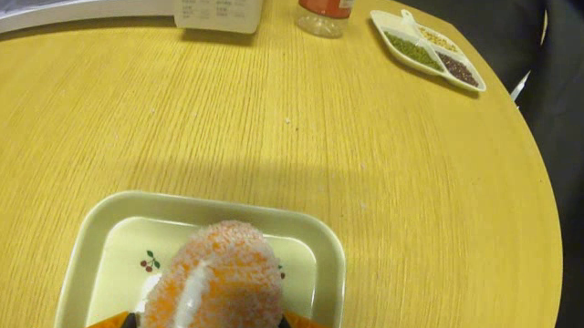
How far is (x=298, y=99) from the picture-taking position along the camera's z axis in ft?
0.783

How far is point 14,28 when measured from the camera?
0.214 metres

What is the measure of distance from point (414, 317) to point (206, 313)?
143mm

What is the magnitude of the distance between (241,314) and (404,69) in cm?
32.8

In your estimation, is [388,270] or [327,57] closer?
[388,270]

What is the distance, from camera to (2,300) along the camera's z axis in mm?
93

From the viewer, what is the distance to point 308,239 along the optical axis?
166 mm

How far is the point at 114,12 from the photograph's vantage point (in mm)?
243

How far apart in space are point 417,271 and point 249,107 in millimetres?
182

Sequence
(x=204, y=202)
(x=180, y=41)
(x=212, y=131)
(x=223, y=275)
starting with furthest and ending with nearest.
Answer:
(x=180, y=41) > (x=212, y=131) > (x=204, y=202) > (x=223, y=275)

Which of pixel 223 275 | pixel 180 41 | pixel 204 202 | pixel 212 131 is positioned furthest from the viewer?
pixel 180 41

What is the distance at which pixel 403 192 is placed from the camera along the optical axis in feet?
0.688

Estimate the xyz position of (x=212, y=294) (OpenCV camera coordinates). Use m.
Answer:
(-0.028, 0.057, 0.098)

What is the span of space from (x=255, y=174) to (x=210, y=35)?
0.628ft

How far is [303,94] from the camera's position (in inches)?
9.60

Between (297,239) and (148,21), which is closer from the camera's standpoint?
(297,239)

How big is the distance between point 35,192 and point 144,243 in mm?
93

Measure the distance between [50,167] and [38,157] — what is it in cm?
1.8

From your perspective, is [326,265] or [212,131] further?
[212,131]

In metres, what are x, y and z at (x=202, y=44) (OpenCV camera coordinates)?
(-0.079, -0.138, 0.262)

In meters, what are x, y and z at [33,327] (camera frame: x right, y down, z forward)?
(-0.143, 0.108, 0.093)

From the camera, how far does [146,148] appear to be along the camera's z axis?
0.180m

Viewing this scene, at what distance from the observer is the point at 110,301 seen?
0.122 m
